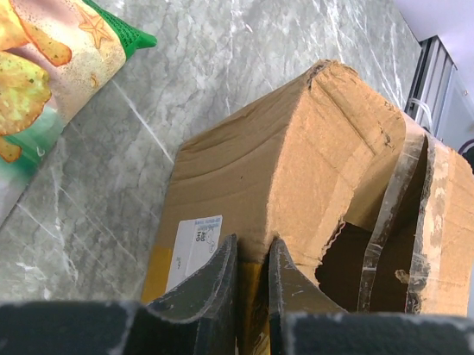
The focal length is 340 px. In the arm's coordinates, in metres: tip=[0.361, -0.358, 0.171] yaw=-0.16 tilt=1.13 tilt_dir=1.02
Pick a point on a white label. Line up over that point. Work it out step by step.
White label: at (196, 244)
Going straight down, the gripper lands at: (195, 243)
Offset right in the picture: about -0.003 m
Offset up in the picture: about 0.000 m
Picture right, in the arm's axes = (cos(yaw), sin(yaw)) = (cos(-0.16), sin(-0.16)) = (0.987, -0.159)
Picture up, in the arm's axes = (-sin(yaw), cos(yaw)) = (0.159, 0.987)
Move = offset right * picture right + offset up * picture up = -0.003 * (0.987, -0.159) + 0.000 * (0.159, 0.987) = (-0.003, 0.000) m
Goal = tip + move = (0.361, -0.358) + (-0.003, 0.000) = (0.358, -0.358) m
Distance to move = sqrt((-0.003)^2 + 0.000^2) = 0.003 m
Lined up already (within 0.02 m)? 0.003 < 0.02, so yes
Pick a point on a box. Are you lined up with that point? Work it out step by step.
Box: at (298, 166)
Going straight down, the gripper lands at: (195, 243)
Offset right in the picture: about 0.007 m
Offset up in the picture: about 0.034 m
Picture right, in the arm's axes = (cos(yaw), sin(yaw)) = (cos(-0.16), sin(-0.16)) = (0.987, -0.159)
Picture up, in the arm's axes = (-sin(yaw), cos(yaw)) = (0.159, 0.987)
Move = offset right * picture right + offset up * picture up = 0.007 * (0.987, -0.159) + 0.034 * (0.159, 0.987) = (0.012, 0.032) m
Goal = tip + move = (0.361, -0.358) + (0.012, 0.032) = (0.373, -0.326) m
Distance to move = sqrt(0.012^2 + 0.032^2) = 0.034 m
Lined up (within 0.02 m)? 0.034 >= 0.02, so no
